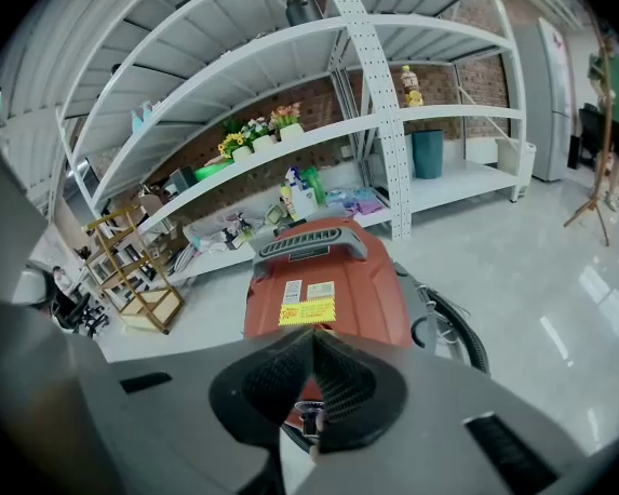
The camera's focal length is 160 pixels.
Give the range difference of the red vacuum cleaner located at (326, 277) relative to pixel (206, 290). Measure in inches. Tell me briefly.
About -34.2 inches.
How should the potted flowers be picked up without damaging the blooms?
Gently, by their pots
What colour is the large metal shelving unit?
White
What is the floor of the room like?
Pale, smooth and shiny
